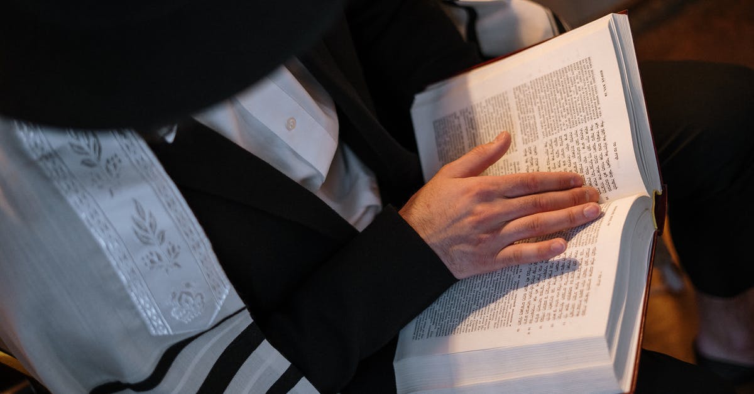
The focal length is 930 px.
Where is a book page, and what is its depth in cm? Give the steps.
Location: (529, 296)
Endpoints: (396, 357), (649, 203)
Apparent size = √((649 - 396)² + (357 - 203)²) = 296 px
Physical size ≈ 27.0 cm
Depth = focal length · physical size / apparent size = 930 · 27.0 / 296 = 84.8 cm
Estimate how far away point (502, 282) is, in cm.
89.1
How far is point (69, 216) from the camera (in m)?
0.763
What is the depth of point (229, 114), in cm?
88.5
